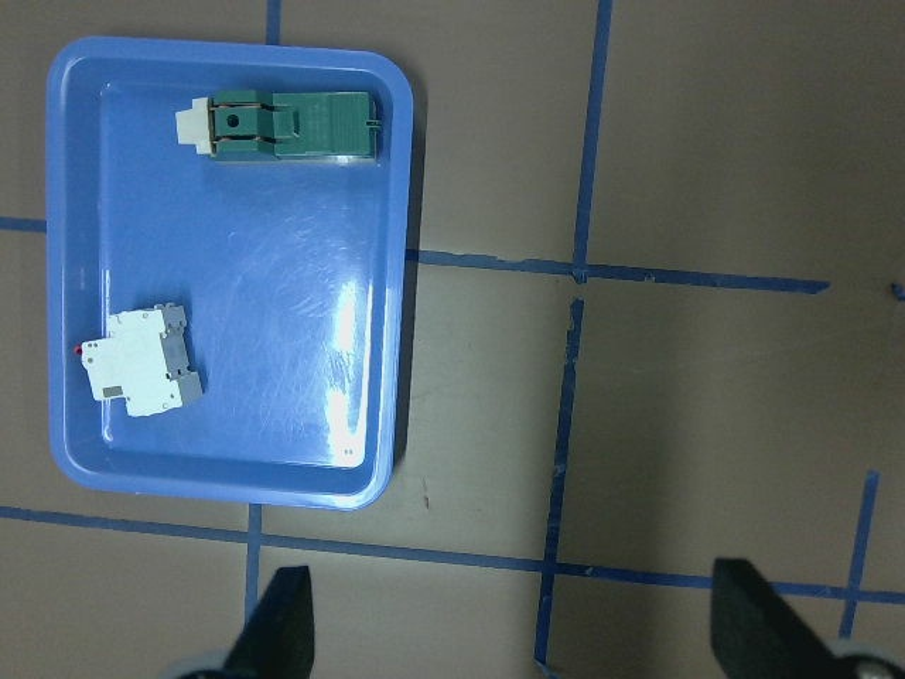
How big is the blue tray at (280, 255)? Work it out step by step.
True span ≈ 33.4 cm
Edges: (208, 496), (233, 44)
Span in the image = √((233 - 208)² + (496 - 44)²) = 453 px
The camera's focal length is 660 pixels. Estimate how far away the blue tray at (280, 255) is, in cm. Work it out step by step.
Depth = focal length · true span / span in the image = 660 · 33.4 / 453 = 48.7 cm
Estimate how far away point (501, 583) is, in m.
0.530
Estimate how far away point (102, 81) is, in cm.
48.2
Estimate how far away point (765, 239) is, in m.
0.484
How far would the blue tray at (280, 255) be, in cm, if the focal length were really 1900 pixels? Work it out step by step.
Depth = focal length · true span / span in the image = 1900 · 33.4 / 453 = 140.1 cm
